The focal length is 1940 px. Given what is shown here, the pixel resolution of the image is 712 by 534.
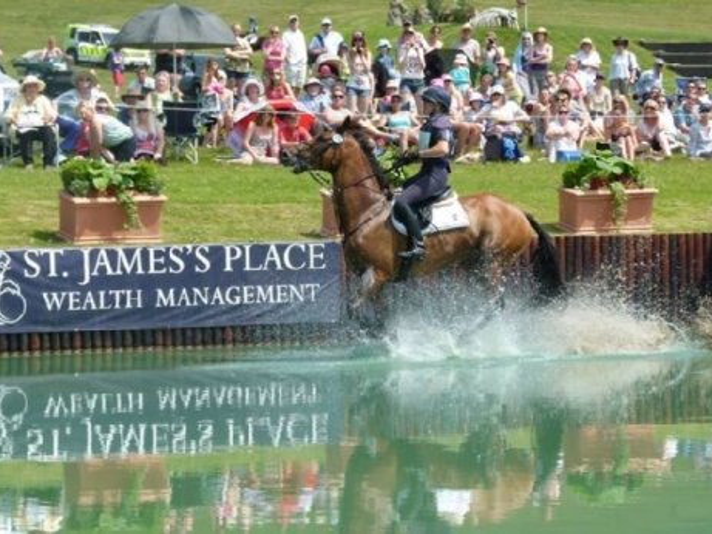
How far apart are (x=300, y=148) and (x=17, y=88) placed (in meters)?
9.14

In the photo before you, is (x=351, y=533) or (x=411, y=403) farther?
(x=411, y=403)

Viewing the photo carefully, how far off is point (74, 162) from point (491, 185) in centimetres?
686

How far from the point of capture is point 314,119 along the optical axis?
94.0 ft

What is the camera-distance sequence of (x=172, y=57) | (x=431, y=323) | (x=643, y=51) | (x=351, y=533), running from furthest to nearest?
(x=643, y=51)
(x=172, y=57)
(x=431, y=323)
(x=351, y=533)

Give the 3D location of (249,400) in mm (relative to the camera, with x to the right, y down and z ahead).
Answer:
(-1024, 1283, 18620)

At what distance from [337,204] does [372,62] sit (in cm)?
1323

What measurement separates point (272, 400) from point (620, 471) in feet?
15.0

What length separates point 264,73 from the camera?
31656mm

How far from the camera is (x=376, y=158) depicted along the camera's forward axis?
21.0m

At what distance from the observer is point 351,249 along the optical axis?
67.9 feet

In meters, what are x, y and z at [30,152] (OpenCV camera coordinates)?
(-4.63, -1.64, 27.58)

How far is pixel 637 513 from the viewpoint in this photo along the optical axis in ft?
44.5

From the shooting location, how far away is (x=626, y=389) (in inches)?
760

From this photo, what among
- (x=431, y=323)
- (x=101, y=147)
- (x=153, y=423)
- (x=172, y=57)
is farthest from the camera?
(x=172, y=57)

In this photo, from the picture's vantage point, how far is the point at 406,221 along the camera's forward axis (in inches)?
803

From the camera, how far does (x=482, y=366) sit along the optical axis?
67.5 ft

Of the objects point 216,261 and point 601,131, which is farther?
point 601,131

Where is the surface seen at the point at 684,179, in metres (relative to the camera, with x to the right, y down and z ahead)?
(4.79, -1.27, 28.16)

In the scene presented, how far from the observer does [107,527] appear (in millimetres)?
13173

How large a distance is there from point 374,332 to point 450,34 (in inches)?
1079

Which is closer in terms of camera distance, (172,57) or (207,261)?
(207,261)

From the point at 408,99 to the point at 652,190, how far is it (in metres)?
6.64
